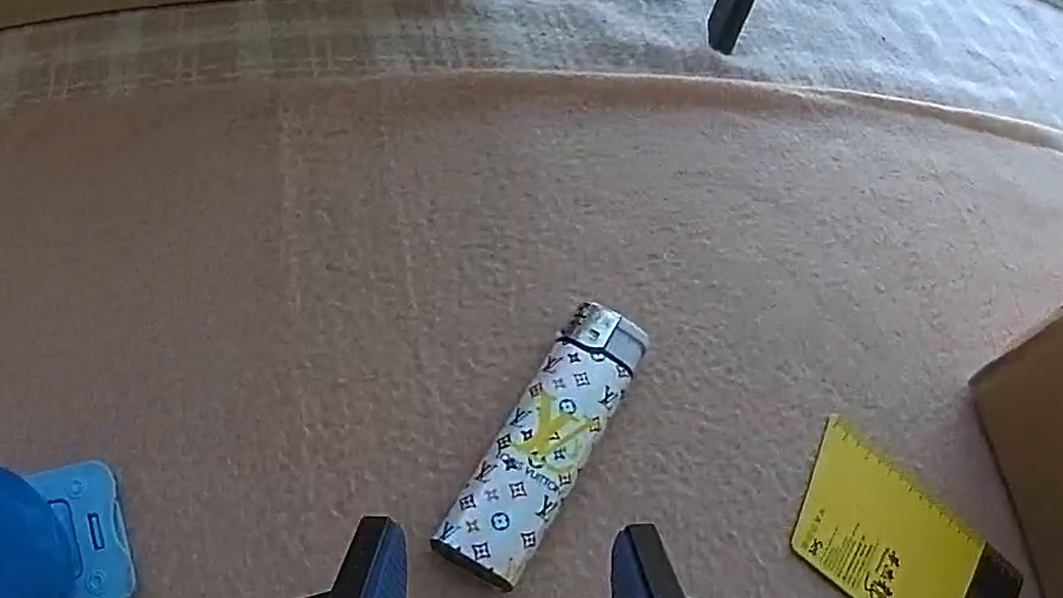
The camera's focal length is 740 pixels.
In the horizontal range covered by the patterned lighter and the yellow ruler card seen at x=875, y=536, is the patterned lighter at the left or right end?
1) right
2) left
2)
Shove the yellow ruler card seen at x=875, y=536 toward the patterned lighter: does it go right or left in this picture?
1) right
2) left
2)
